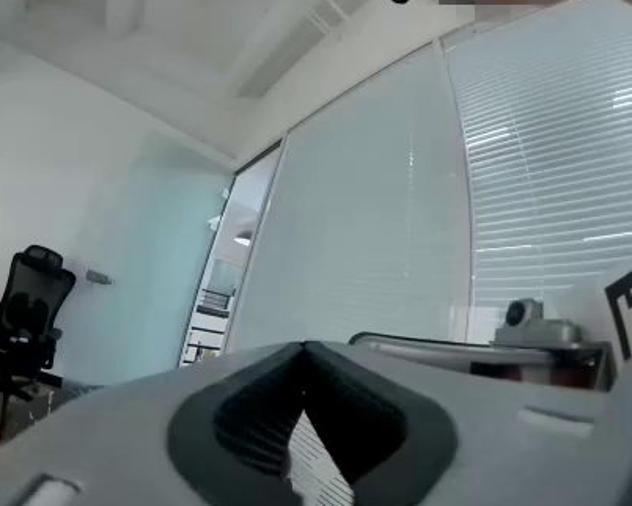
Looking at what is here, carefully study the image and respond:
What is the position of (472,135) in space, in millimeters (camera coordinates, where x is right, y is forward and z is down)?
(497, 621, -358)

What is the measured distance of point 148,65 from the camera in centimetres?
171.6

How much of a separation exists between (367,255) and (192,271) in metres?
1.855

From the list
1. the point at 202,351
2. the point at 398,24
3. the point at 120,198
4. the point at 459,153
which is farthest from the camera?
the point at 202,351

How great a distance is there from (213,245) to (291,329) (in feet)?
5.216

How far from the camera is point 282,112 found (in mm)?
1805

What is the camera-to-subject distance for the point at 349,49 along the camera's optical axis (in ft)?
4.289

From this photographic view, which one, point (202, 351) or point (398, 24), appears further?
point (202, 351)

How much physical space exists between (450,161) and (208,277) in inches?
85.69

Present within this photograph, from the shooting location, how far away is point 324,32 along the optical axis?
1.610m

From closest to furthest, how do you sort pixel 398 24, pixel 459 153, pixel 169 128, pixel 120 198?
1. pixel 459 153
2. pixel 398 24
3. pixel 120 198
4. pixel 169 128

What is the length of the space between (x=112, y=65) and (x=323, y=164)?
2.510m

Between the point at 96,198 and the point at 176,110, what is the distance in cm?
119.3

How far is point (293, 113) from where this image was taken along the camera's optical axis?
1604 mm

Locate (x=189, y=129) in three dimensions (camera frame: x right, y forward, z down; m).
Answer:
(-1.299, 2.057, -1.257)

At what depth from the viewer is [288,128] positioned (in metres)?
1.580

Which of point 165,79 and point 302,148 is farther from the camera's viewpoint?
point 165,79

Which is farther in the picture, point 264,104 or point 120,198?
point 264,104

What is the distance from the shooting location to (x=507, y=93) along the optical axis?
0.543m

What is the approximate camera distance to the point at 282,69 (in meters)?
2.164

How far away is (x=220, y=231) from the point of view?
7.451 ft

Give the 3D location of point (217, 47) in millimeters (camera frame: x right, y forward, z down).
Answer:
(-1051, 1905, -2207)

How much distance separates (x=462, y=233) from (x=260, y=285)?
0.977 metres
